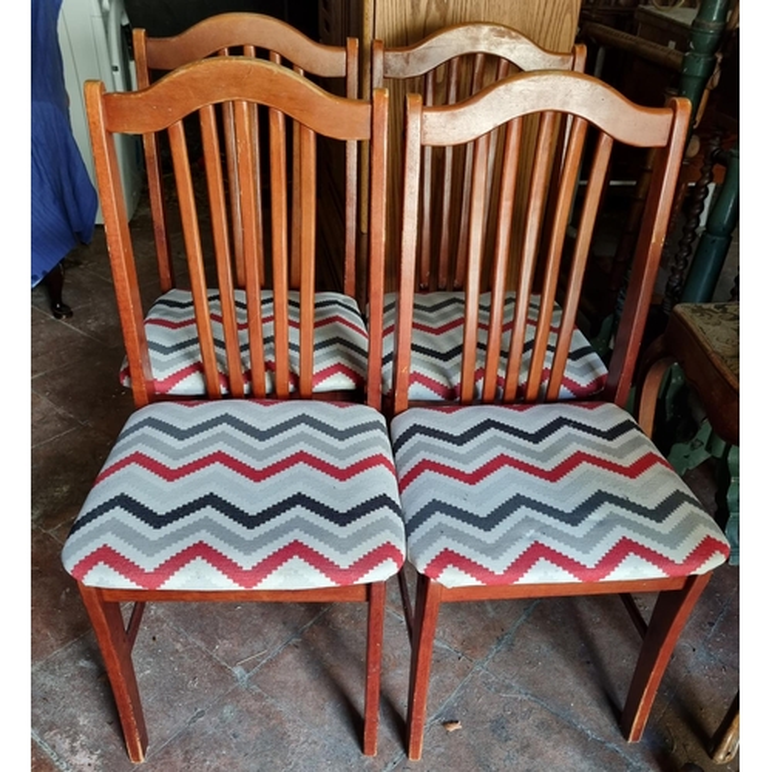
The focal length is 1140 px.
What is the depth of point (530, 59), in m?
1.79
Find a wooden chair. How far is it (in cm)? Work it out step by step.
Position in the image: (235, 446)
Edge pixels: (142, 755), (241, 64)
Span in the image = sqrt((241 - 142)^2 + (755 - 64)^2) = 698 px
Physical span ≈ 91.0 cm
Distance = focal length * physical span / span in the image = 1140 * 91.0 / 698 = 148.6 cm
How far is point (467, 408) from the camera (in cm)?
167.4
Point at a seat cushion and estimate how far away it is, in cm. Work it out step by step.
Position in the image: (241, 499)
Edge pixels: (77, 518), (396, 484)
Span in the image = sqrt((396 - 77)^2 + (518 - 484)^2) = 321 px
Physical span ≈ 41.6 cm
Distance = focal length * physical span / span in the image = 1140 * 41.6 / 321 = 147.7 cm
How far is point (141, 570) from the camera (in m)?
1.40
